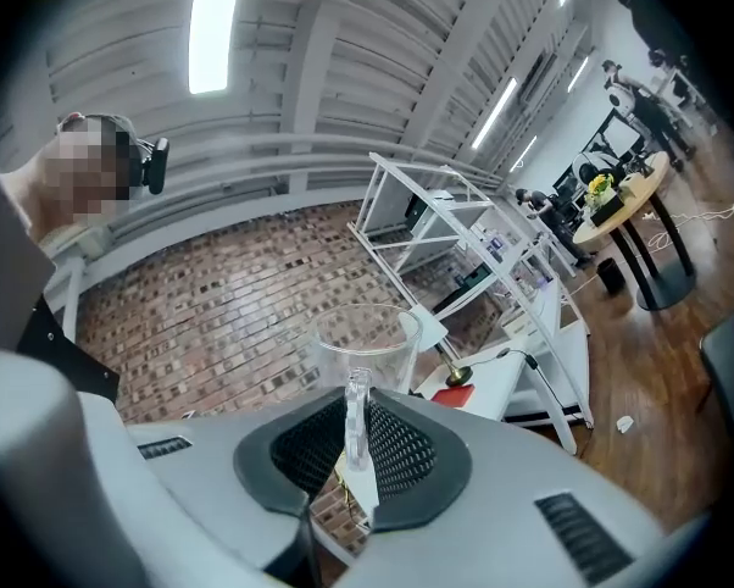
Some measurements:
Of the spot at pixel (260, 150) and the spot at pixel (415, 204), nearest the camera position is the spot at pixel (415, 204).
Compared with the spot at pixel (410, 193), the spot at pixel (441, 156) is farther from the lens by 1.0 m.
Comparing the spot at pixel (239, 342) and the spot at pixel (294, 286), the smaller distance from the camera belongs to the spot at pixel (239, 342).
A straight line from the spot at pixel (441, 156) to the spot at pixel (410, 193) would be 1.9 m long.
